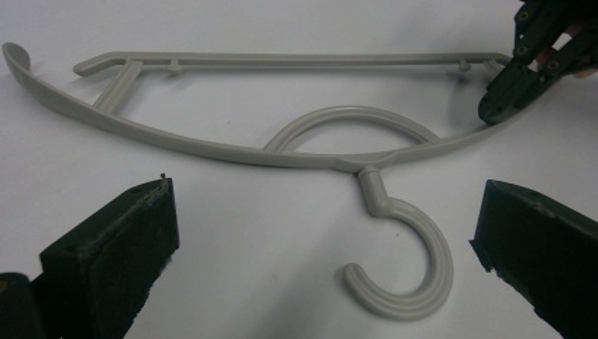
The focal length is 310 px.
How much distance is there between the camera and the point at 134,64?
0.733 feet

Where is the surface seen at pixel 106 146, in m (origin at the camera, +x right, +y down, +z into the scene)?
(-0.116, -0.014, 0.183)

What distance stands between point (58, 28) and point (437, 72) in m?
0.318

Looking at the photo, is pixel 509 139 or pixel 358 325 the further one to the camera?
pixel 509 139

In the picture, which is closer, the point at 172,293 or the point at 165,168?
the point at 172,293

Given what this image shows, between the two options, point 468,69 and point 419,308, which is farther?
point 468,69

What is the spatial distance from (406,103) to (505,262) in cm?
18.4

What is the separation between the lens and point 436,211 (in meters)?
0.190

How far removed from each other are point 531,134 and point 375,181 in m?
0.153

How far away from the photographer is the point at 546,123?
256mm

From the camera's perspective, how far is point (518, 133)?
24.4cm

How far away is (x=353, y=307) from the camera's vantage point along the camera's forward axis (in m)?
0.150

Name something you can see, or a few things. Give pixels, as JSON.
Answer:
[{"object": "pale grey plastic hanger", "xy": [233, 149]}]

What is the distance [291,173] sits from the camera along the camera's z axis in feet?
0.625

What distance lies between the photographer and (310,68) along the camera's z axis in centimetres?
25.3

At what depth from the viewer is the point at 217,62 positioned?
0.237m

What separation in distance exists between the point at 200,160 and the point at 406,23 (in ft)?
0.858

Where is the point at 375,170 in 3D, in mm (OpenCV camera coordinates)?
(49, 0, 197)
